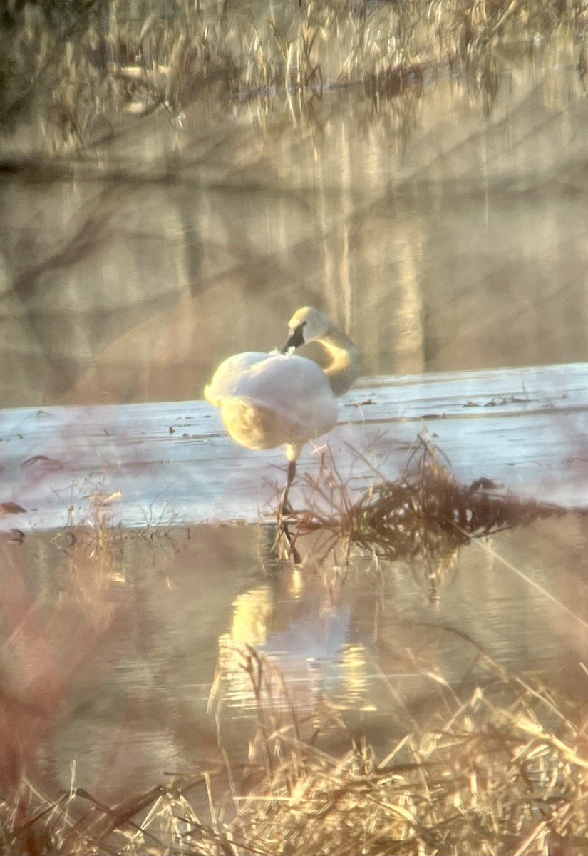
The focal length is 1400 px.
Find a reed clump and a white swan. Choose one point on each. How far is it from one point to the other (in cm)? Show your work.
Reed clump: pixel (413, 508), depth ≈ 484.6 cm
White swan: pixel (286, 386), depth ≈ 484.6 cm
Difference across the image ≈ 60.9 cm
Depth difference = 484.6 - 484.6 = 0.0 cm
Total distance = sqrt(difference across the image^2 + depth difference^2) = sqrt(60.9^2 + 0.0^2) = 60.9 cm
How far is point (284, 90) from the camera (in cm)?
471.5
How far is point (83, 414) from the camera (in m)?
4.863
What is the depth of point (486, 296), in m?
4.836
